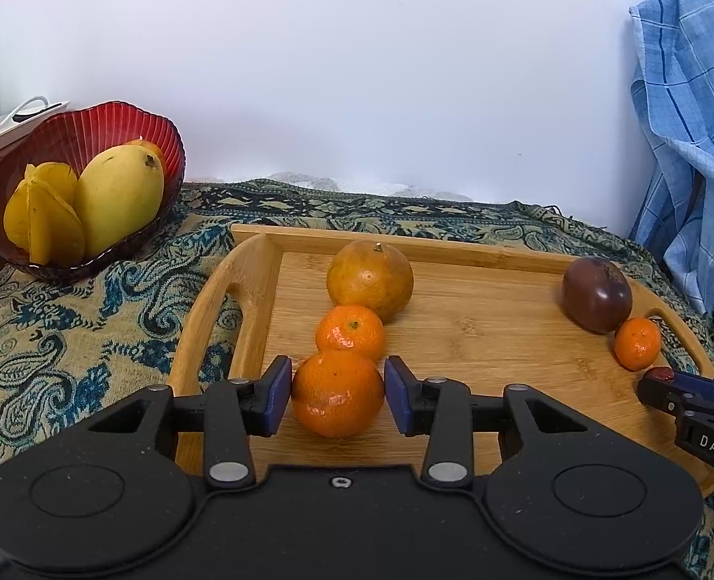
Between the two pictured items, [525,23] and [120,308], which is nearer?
[120,308]

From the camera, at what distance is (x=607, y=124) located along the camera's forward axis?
48.0 cm

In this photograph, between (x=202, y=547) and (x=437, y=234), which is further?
(x=437, y=234)

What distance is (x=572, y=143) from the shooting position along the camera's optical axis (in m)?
0.502

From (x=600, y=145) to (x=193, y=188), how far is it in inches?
25.01

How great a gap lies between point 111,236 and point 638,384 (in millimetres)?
412

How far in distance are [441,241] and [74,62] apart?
0.559 metres

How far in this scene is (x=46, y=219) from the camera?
0.195m

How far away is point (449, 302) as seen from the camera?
0.262 m

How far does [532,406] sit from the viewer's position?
0.090 meters

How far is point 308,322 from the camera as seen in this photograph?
0.751ft

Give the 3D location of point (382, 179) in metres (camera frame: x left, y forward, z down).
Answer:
(-0.037, 0.518, -0.157)

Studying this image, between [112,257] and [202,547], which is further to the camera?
[112,257]

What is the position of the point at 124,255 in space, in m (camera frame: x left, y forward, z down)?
(0.185, 0.255, -0.026)

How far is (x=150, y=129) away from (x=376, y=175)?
1.018 ft

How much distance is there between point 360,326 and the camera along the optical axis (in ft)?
0.621

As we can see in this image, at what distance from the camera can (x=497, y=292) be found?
27.9 cm

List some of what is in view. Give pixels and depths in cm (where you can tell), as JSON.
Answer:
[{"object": "small mandarin", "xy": [350, 334], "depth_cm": 18.6}, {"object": "red date", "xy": [661, 375]}, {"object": "wooden tray", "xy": [483, 339], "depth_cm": 23.6}, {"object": "red glass bowl", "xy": [107, 123]}, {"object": "dark purple tomato", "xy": [596, 295], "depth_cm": 23.5}, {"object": "mango", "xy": [118, 196], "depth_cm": 23.4}]
